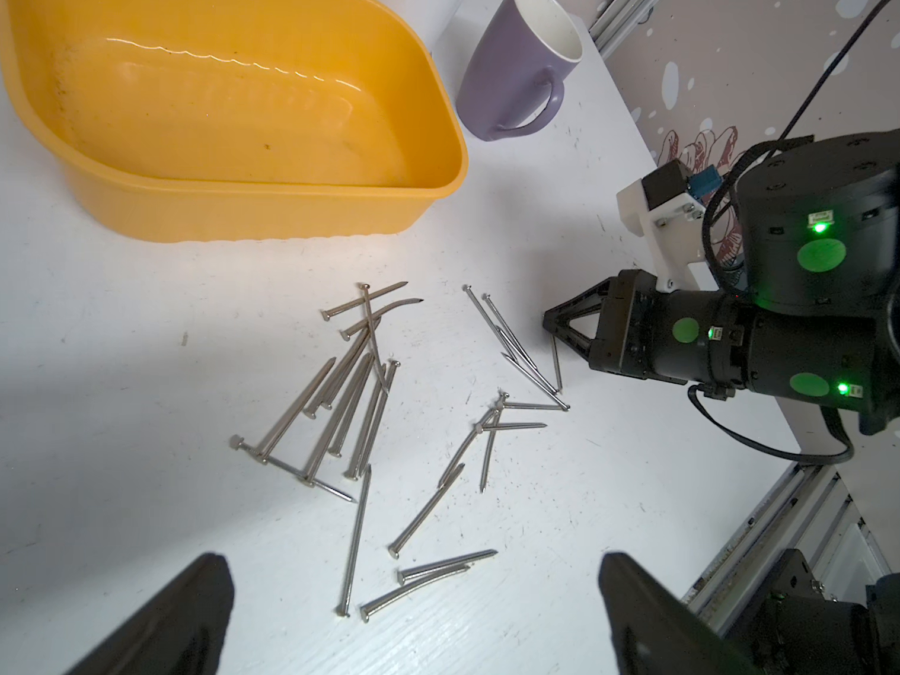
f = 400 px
Needed: the hand-frame displacement taking the fingertips to the purple mug near (529,48).
Right by 9.3cm, up by 14.3cm and forward by 33.6cm.
how far is the shallow yellow plastic storage box near (229,118) in front of gripper along the direction its pointing
24.9cm.
what's the side-to-side gap from the fingers to the shallow yellow plastic storage box near (229,118)
Left by 13.0cm.
